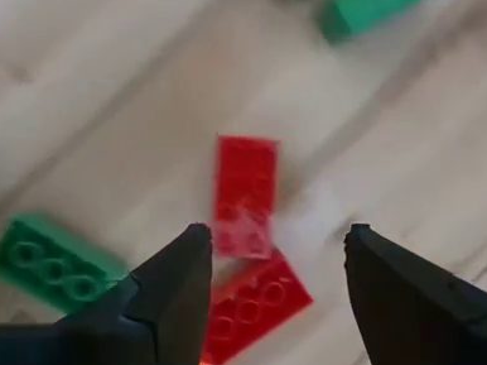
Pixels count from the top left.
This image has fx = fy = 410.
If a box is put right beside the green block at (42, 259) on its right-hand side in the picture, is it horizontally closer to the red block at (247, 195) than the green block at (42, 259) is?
yes
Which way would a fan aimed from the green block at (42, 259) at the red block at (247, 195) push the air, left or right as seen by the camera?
right
